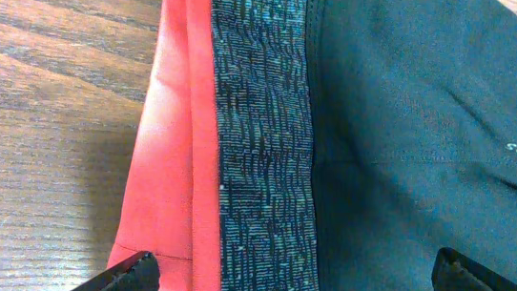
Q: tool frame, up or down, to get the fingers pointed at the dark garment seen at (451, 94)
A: up
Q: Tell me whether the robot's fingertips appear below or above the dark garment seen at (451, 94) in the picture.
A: below
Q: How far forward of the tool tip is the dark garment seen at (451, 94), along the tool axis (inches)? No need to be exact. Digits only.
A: 4
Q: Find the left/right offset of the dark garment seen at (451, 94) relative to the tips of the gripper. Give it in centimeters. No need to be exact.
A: 9 right
